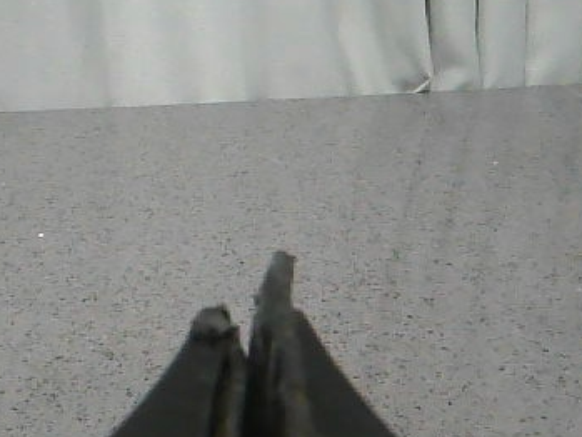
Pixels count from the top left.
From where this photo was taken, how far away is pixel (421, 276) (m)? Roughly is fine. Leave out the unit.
0.54

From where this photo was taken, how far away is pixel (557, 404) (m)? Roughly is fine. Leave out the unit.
0.43

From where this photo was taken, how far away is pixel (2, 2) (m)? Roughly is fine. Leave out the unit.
0.77

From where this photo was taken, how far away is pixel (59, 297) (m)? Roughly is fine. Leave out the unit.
0.51

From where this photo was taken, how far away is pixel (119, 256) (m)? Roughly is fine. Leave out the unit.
0.56

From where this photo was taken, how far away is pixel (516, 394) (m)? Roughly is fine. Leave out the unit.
0.44

